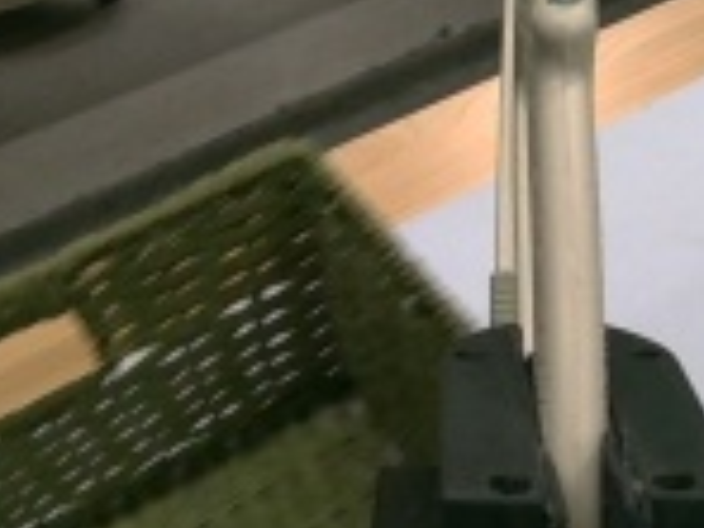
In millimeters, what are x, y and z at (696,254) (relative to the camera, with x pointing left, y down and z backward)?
(-156, -4, -458)

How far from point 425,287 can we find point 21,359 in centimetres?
24.6

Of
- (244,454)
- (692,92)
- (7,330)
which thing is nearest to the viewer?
(7,330)

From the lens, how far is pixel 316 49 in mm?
1725

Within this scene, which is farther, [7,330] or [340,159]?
[340,159]

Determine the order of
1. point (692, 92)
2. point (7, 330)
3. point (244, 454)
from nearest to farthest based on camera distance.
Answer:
point (7, 330)
point (244, 454)
point (692, 92)

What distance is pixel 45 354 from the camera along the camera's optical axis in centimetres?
47.1

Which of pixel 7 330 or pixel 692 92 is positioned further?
pixel 692 92

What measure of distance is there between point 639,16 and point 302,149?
0.366 meters

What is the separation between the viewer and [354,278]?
34.7cm

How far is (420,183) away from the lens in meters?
0.544

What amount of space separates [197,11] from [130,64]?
0.176 m

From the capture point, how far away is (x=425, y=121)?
1.915 feet

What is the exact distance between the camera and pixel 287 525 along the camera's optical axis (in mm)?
373

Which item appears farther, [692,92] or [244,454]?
[692,92]

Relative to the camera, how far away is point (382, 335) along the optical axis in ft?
1.131

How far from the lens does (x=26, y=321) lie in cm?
32.9

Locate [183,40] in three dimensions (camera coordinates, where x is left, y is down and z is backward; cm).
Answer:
(27.7, -37.0, -179.6)

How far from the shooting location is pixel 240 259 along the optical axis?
0.361 meters

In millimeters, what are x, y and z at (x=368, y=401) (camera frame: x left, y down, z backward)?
(-7, 53, -395)

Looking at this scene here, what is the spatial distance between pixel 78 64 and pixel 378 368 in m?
1.524

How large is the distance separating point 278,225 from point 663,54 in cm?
33.6

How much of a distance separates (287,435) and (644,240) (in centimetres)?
18.9
